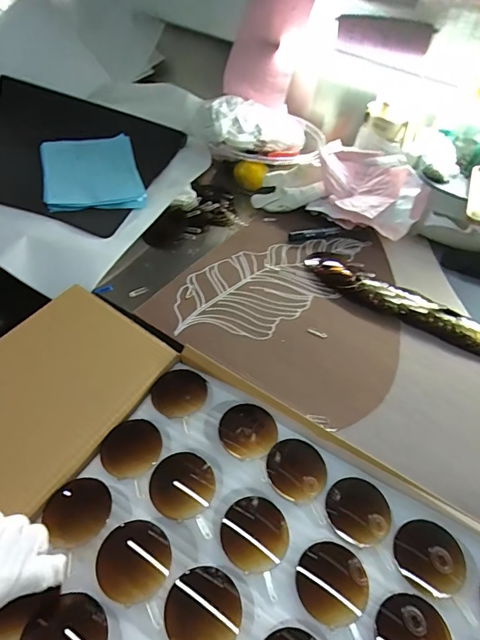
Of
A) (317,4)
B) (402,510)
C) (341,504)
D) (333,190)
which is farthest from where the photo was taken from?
(317,4)

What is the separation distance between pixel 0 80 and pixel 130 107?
0.26m

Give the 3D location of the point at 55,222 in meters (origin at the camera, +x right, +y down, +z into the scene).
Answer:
(-0.271, -0.144, 0.613)

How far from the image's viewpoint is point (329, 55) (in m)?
0.83

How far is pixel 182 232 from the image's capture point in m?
0.67

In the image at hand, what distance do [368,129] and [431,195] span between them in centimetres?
19.0

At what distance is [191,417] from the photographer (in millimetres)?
465

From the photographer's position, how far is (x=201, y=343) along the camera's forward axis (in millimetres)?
529

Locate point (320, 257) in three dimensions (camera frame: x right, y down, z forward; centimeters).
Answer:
(13.4, -10.3, 69.6)

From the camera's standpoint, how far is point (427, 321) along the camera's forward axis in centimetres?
58.3

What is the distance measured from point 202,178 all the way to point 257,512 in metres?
0.62

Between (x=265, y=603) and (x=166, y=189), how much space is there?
610 millimetres

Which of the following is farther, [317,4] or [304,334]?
[317,4]

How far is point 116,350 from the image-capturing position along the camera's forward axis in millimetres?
489

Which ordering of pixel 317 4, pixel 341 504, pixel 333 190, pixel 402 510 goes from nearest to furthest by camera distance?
pixel 402 510
pixel 341 504
pixel 333 190
pixel 317 4

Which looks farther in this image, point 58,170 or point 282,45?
point 282,45

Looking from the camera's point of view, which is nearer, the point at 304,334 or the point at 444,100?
the point at 304,334

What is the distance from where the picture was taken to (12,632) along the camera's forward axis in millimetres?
326

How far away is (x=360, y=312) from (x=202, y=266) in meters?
0.24

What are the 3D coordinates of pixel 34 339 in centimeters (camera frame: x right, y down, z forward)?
(-23.7, 2.2, 48.2)

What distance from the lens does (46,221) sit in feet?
2.00

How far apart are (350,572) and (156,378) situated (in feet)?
1.03

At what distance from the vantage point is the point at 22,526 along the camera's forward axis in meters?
0.34
